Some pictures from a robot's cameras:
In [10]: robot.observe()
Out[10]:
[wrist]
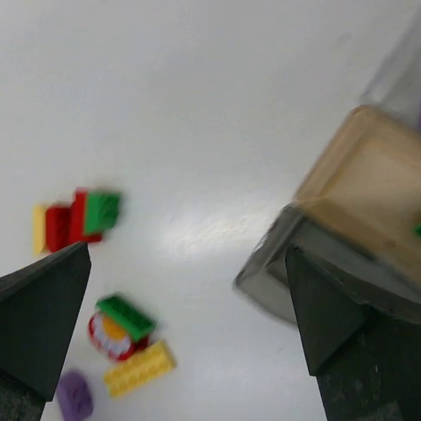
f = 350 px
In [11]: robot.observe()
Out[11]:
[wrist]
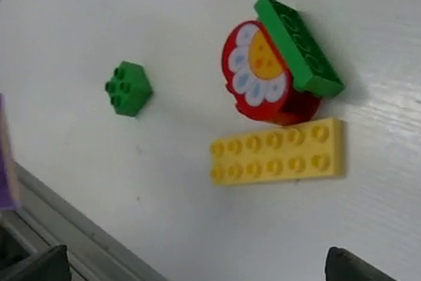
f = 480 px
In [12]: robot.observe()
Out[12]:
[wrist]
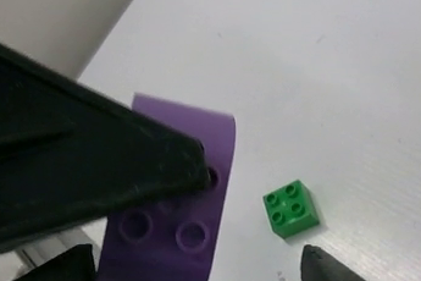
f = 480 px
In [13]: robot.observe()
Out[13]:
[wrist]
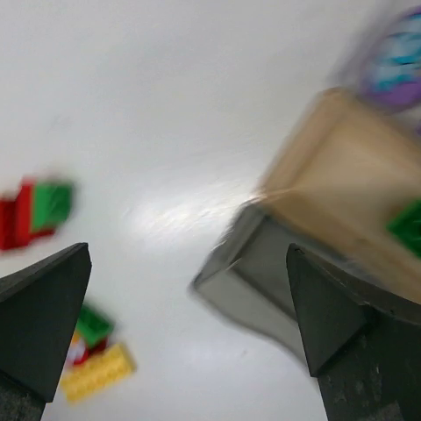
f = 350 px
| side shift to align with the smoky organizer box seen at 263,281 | right by 0.06 metres |
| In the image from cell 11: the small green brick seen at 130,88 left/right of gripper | left |
